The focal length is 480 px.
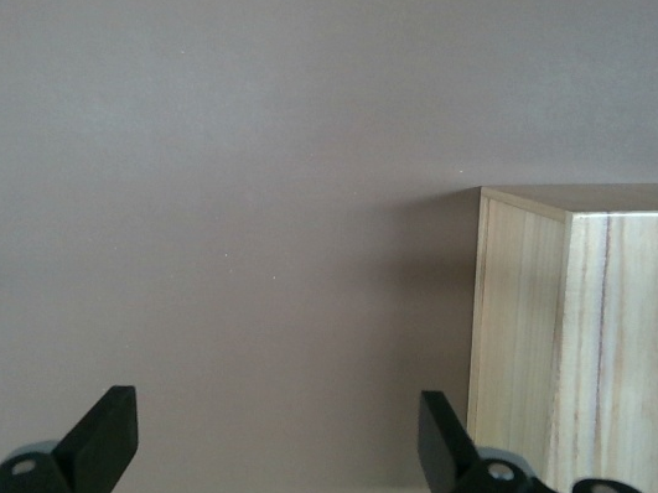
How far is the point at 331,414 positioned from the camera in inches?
24.75

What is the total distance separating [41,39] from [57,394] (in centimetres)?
44.2

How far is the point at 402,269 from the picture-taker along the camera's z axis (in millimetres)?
592

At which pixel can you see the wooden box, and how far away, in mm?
(584, 343), 390 mm

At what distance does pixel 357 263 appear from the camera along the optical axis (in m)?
0.590

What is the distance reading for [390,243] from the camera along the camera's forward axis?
58.6 centimetres

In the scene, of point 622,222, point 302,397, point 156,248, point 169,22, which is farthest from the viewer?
point 302,397

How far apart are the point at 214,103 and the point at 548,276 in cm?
39.4

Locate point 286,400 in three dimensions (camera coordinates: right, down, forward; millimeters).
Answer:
(-55, 200, 624)

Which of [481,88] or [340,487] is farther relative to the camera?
[340,487]

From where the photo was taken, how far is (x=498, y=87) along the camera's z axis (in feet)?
1.809

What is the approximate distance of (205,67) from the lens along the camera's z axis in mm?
539

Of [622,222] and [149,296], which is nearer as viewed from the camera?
[622,222]

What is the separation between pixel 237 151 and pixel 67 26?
0.238 metres

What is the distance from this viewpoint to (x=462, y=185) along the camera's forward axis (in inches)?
22.61

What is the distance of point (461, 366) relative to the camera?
619 mm

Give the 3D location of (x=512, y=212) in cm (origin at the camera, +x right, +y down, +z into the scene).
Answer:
(18.4, -3.4, 48.9)

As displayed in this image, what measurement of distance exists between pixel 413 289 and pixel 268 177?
0.223 meters
